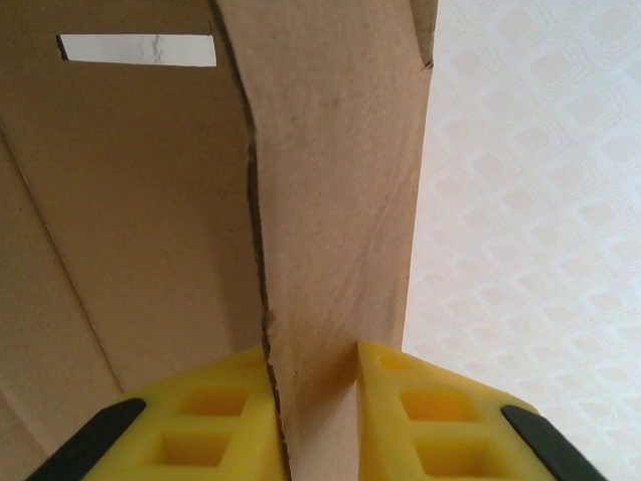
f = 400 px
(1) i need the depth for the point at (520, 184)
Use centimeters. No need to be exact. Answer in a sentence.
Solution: The distance between the lens and the point at (520, 184) is 40 centimeters.
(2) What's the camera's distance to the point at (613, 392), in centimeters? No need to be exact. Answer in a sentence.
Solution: In this image, the depth of the point at (613, 392) is roughly 46 centimeters.
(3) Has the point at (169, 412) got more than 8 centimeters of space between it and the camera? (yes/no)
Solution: no
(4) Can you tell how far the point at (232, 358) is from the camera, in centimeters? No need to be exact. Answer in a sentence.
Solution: Along the camera's viewing axis, the point at (232, 358) is 8 centimeters out.
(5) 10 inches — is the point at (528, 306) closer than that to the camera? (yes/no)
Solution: no
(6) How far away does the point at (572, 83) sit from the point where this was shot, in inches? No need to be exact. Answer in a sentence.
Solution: From the viewpoint of this photo, the point at (572, 83) is 13 inches away.
